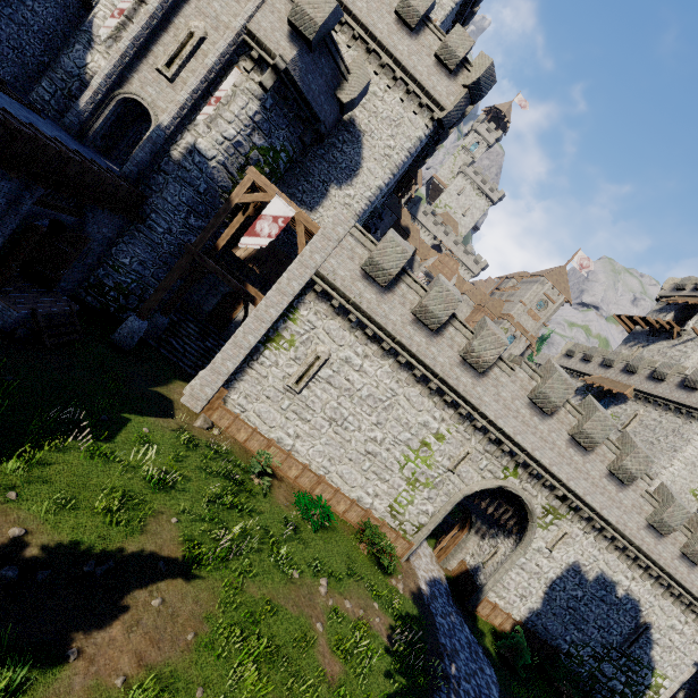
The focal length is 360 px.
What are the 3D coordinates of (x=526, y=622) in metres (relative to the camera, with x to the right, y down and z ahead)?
(9.86, 15.23, 20.12)

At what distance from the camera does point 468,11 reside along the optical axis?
34869 millimetres

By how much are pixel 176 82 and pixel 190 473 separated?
1666 cm

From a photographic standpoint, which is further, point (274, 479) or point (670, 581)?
point (670, 581)

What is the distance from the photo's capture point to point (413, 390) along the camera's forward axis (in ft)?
56.9

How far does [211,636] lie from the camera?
28.1 ft

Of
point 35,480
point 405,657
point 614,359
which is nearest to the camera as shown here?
point 35,480

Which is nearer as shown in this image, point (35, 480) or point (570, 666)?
point (35, 480)

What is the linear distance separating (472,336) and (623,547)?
15.2m

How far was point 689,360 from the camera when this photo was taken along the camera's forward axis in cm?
3893

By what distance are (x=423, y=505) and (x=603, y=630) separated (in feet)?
45.1

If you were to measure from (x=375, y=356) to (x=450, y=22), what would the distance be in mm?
35955

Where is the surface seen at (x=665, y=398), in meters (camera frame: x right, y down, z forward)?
(27.95, 4.41, 31.84)

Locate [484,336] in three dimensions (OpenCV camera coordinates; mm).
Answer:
(6020, -556, 16142)

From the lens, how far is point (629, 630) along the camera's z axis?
2085 centimetres

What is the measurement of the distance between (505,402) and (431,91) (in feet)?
57.9

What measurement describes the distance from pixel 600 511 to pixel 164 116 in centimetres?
2832

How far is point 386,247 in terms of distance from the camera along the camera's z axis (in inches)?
597

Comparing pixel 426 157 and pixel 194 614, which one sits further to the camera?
pixel 426 157

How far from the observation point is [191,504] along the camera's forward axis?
11.3 metres

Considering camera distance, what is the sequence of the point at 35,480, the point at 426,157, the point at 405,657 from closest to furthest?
the point at 35,480 < the point at 405,657 < the point at 426,157

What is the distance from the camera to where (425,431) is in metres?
17.7

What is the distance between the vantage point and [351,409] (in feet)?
56.5
